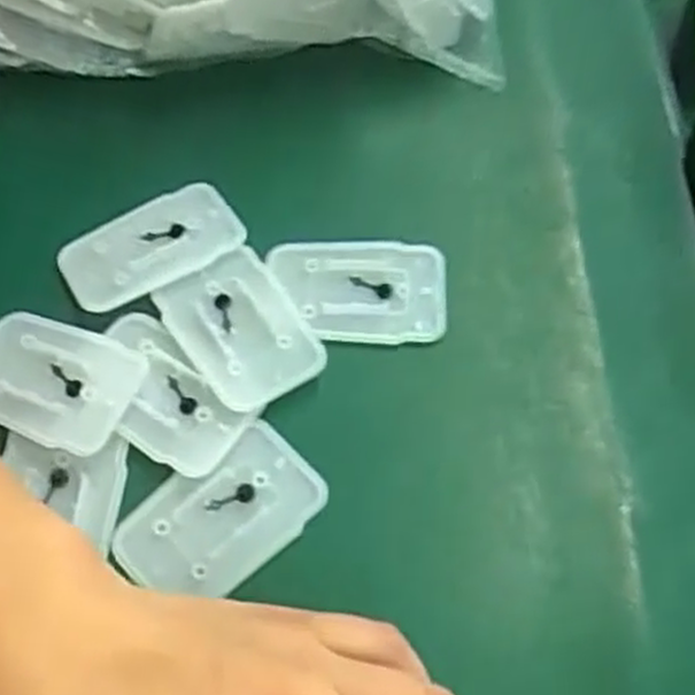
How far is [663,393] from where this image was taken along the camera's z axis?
0.325 m

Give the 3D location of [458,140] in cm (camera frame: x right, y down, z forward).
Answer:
(4.9, -9.0, 40.1)

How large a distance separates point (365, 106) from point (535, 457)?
0.177 metres

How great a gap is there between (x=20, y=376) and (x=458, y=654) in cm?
18.2

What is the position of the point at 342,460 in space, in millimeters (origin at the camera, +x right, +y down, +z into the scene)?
(-2, 40, 319)

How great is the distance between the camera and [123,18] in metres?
0.381

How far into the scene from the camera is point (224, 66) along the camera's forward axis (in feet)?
1.249

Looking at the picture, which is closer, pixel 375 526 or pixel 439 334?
pixel 375 526

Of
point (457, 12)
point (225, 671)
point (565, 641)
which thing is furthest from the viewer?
point (457, 12)

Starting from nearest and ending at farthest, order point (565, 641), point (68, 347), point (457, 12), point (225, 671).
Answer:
point (225, 671)
point (565, 641)
point (68, 347)
point (457, 12)

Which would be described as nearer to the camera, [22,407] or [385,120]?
[22,407]

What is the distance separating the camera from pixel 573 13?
401 millimetres

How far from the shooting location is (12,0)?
0.365 metres

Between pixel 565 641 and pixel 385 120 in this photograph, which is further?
pixel 385 120

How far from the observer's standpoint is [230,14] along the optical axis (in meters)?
0.360

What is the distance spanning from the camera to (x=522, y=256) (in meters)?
0.355

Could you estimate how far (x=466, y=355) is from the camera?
1.098ft

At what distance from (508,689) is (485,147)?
0.727 ft

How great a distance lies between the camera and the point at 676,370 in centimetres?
32.9

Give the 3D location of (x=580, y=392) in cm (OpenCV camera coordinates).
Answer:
(8.3, 1.6, 32.6)

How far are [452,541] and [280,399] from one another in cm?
7.8

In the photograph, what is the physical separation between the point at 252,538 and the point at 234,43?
0.665 ft

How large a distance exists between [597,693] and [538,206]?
0.183m
